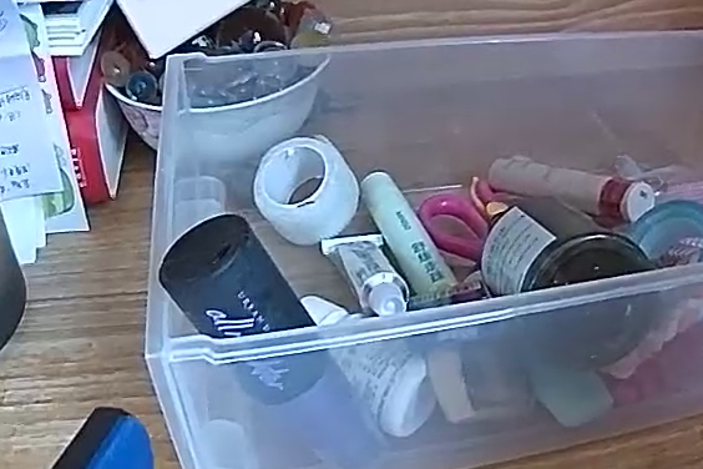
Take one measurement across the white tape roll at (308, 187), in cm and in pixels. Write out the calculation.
True span ≈ 4.4 cm
Opposite edges: (282, 143), (327, 238)
Apparent span = √((327 − 282)² + (238 − 143)²) = 105 px
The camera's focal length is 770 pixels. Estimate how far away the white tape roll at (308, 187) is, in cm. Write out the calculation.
Distance from the camera = focal length × true span ÷ apparent span = 770 × 4.4 ÷ 105 = 32.3 cm
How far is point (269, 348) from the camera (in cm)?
16.9
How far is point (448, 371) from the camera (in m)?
0.192
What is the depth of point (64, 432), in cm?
22.9
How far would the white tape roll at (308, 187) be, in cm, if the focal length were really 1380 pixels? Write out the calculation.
Distance from the camera = focal length × true span ÷ apparent span = 1380 × 4.4 ÷ 105 = 57.8 cm
